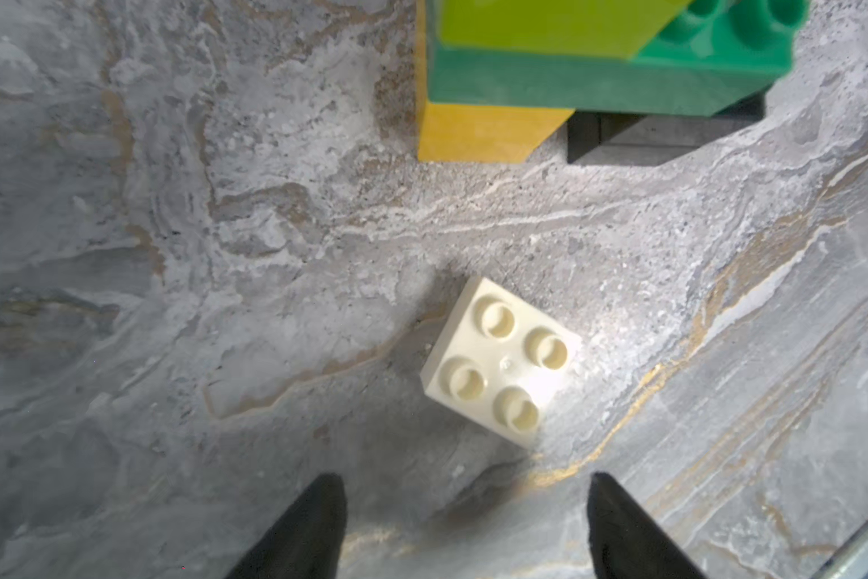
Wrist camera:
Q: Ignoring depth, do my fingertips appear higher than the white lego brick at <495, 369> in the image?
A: No.
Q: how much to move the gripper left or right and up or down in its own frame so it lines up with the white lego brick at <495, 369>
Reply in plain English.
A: To line the gripper up with the white lego brick at <495, 369> in its own frame, it should move 7mm to the right and 26mm up.
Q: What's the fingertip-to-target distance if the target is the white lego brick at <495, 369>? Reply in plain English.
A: The separation between the fingertips and the white lego brick at <495, 369> measures 31mm.
